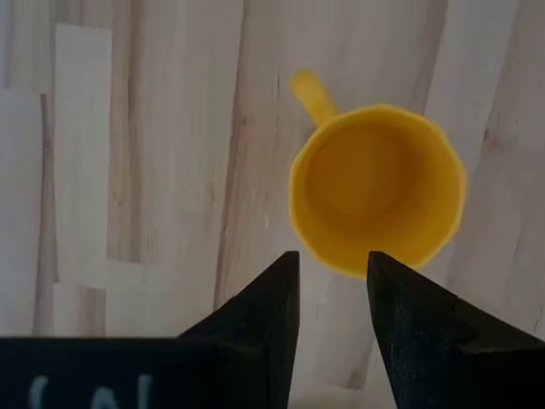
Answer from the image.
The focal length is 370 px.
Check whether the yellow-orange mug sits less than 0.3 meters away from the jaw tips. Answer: yes
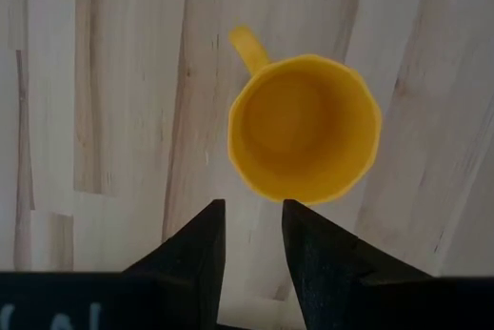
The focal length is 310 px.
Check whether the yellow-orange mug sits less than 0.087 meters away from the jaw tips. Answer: no
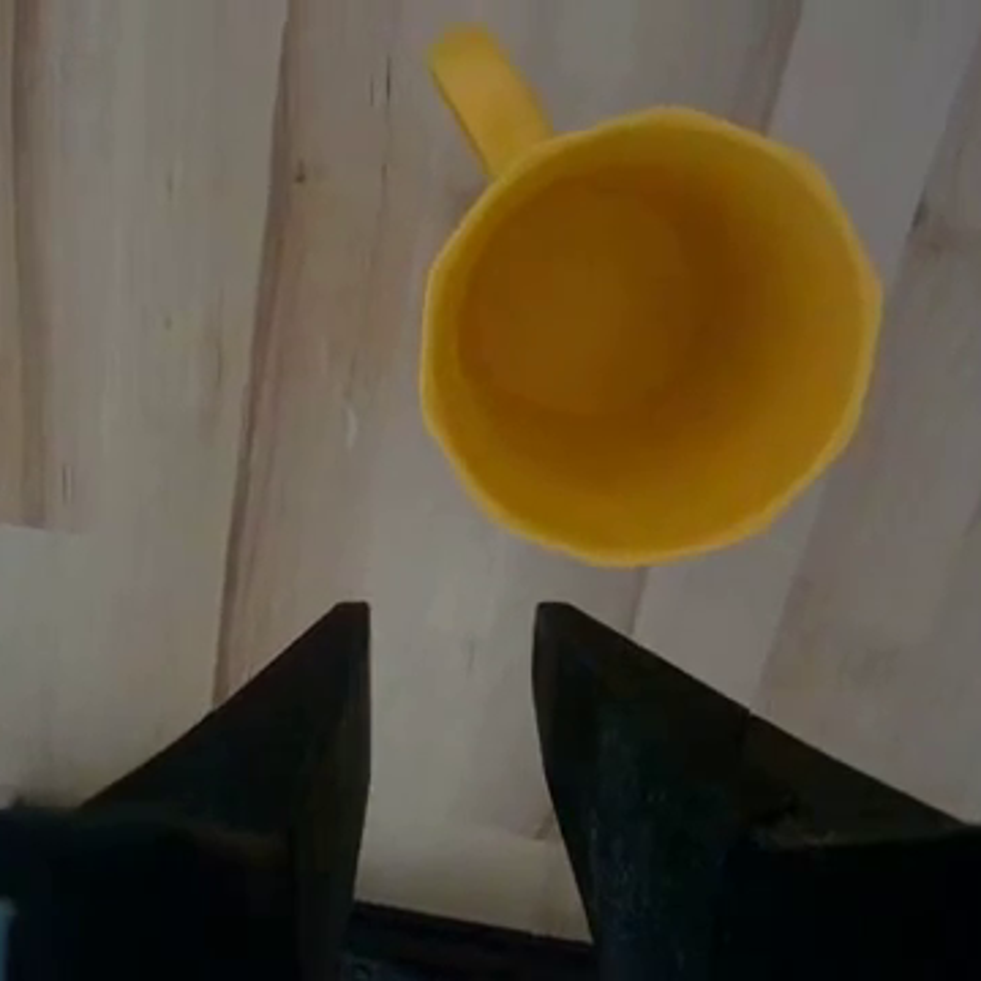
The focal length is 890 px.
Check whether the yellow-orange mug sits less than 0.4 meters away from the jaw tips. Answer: yes
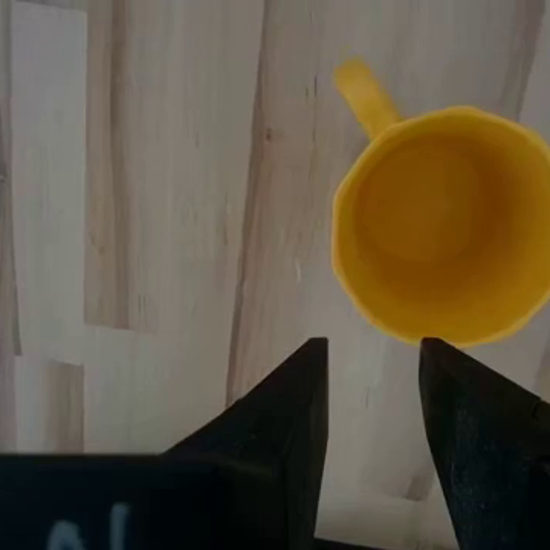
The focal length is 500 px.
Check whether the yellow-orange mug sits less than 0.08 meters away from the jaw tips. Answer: no
